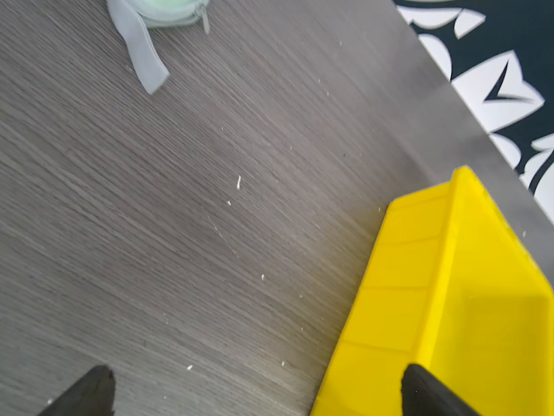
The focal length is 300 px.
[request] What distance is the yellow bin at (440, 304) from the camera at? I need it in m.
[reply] Depth: 0.202 m.
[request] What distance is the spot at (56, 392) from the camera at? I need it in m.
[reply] Depth: 0.133 m.
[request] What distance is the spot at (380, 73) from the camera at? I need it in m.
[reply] Depth: 0.391 m.
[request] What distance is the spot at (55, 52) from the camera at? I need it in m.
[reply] Depth: 0.167 m.
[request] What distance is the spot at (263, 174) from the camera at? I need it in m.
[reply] Depth: 0.240 m.
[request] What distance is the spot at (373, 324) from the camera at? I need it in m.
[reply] Depth: 0.228 m.
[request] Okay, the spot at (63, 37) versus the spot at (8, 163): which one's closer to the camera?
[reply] I'd say the spot at (8, 163).
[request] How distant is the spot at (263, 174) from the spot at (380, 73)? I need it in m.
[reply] roughly 0.243 m
